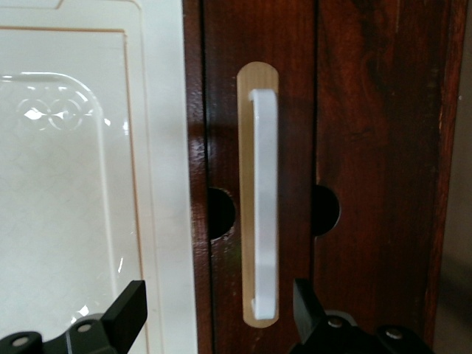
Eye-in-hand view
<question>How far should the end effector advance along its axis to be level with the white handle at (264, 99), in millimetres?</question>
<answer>30 millimetres</answer>
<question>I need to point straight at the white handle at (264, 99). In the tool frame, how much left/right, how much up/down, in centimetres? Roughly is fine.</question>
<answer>right: 3 centimetres, then up: 10 centimetres</answer>
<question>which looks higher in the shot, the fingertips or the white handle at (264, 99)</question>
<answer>the white handle at (264, 99)</answer>
